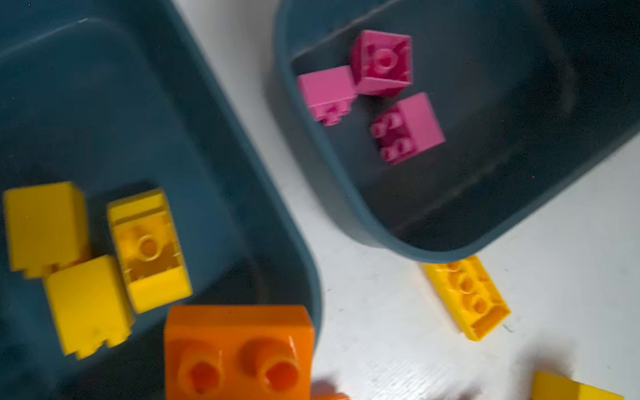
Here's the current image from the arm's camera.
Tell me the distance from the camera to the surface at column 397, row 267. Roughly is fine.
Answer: Roughly 27 cm from the viewpoint.
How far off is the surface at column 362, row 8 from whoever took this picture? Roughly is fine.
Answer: It's roughly 28 cm from the lens.
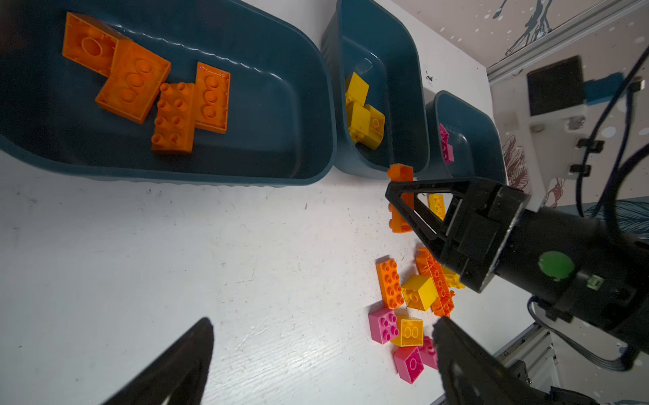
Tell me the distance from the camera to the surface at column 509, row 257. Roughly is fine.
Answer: Roughly 15 cm from the viewpoint.
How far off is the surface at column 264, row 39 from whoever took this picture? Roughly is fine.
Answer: It's roughly 25 cm from the lens.
